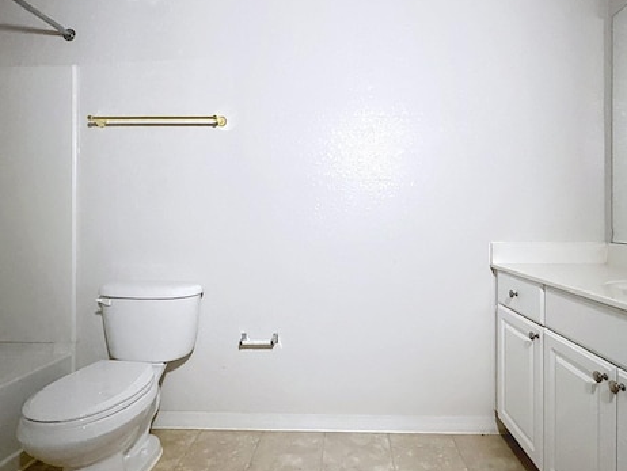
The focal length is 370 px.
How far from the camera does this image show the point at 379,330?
66.1 inches

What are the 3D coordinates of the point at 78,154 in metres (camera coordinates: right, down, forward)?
(-1.06, -0.38, 1.75)

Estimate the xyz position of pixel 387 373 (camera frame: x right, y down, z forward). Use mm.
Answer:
(337, 617, 1683)

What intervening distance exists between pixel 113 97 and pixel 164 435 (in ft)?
5.01

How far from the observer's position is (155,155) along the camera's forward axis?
171 cm

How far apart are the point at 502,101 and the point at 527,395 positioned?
1198 mm

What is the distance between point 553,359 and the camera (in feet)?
3.83

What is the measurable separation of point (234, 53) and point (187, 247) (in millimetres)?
893

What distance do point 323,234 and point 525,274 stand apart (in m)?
0.82

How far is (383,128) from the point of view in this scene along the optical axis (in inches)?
63.4

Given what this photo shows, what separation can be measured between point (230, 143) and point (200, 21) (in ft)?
1.86

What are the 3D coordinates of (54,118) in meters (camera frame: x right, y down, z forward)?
(-1.17, -0.54, 1.75)

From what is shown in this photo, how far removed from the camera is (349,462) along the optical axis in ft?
4.90

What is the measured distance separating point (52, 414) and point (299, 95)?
1.43 m

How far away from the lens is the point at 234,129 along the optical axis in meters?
1.67

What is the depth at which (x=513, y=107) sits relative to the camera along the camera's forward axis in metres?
1.57

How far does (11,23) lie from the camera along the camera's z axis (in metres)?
1.78

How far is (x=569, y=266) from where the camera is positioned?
1483 millimetres
